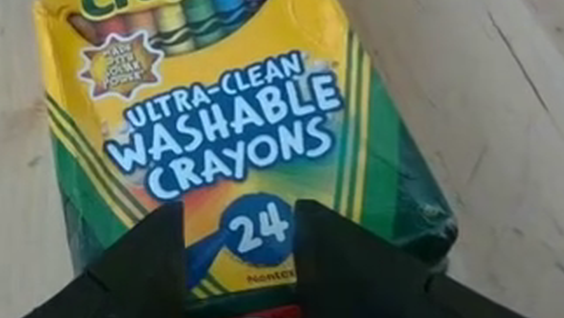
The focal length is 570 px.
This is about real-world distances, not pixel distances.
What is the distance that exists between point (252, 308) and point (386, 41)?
0.090 m

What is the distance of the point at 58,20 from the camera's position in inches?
5.53

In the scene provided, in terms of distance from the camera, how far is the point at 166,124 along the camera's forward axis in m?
0.125

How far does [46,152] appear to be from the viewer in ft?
0.485

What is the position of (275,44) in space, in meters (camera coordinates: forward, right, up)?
(0.135, -0.002, 0.027)

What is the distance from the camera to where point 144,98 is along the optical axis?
0.129 meters

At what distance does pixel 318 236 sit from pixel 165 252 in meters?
0.026

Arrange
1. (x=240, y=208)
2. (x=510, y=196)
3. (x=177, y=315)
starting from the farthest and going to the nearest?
1. (x=510, y=196)
2. (x=240, y=208)
3. (x=177, y=315)

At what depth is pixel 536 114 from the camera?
0.498ft

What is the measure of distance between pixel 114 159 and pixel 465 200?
81 millimetres

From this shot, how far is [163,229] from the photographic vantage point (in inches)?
3.52

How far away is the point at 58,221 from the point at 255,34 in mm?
68

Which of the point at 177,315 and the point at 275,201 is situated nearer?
the point at 177,315

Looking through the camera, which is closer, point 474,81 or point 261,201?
point 261,201

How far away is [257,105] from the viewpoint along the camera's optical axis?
12.7 cm

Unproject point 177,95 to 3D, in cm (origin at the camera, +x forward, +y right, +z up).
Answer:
(12.9, -2.5, 1.5)

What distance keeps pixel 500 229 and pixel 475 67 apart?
0.155ft

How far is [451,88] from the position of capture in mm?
157

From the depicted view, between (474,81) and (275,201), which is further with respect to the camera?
(474,81)

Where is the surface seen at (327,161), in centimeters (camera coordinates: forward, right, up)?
(12.0, 0.9, 0.0)

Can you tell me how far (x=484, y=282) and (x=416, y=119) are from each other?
4.3 cm

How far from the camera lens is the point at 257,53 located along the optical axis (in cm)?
13.4

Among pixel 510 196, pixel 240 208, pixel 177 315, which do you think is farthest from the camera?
pixel 510 196
